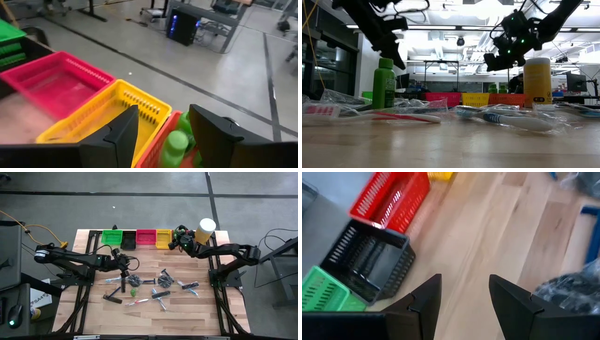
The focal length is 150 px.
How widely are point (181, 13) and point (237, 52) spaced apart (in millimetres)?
1342

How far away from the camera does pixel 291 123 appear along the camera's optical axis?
1624mm

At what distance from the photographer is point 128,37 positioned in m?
2.620

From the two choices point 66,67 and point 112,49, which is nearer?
point 66,67

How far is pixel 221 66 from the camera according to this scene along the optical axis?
236.2cm

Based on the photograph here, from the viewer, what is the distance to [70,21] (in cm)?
276.9

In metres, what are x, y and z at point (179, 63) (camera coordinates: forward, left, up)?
(2.204, -0.400, 0.297)

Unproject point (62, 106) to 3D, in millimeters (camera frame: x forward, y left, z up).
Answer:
(279, 168, -41)

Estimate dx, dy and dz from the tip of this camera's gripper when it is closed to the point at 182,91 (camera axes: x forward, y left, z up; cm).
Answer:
(164.4, -34.0, -5.9)

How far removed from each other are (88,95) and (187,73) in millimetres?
1849

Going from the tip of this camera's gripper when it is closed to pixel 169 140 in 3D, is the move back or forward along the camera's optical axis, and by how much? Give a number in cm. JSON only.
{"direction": "forward", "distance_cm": 4.6}

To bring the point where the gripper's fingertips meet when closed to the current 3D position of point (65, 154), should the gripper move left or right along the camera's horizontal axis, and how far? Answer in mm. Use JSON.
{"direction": "left", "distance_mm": 31}

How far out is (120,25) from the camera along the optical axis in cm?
296.9

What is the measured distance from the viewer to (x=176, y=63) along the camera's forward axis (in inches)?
86.56

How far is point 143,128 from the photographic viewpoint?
26.8 cm

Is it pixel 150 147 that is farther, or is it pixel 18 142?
pixel 18 142

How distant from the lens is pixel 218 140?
68mm

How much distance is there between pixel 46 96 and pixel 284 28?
580.7 centimetres

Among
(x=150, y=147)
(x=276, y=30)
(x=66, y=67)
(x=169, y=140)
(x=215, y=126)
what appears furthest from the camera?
(x=276, y=30)

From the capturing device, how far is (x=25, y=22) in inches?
96.63

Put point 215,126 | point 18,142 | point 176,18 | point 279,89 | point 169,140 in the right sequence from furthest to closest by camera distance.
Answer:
point 176,18, point 279,89, point 18,142, point 169,140, point 215,126

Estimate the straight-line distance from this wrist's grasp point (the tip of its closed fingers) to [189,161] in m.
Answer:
0.170

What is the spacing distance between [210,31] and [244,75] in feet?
4.102

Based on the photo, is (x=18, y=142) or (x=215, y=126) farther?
(x=18, y=142)

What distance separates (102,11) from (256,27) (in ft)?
13.595

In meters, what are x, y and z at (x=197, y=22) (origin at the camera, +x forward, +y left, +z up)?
(2.454, -0.745, 1.004)

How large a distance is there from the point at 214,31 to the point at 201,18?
1.993 ft
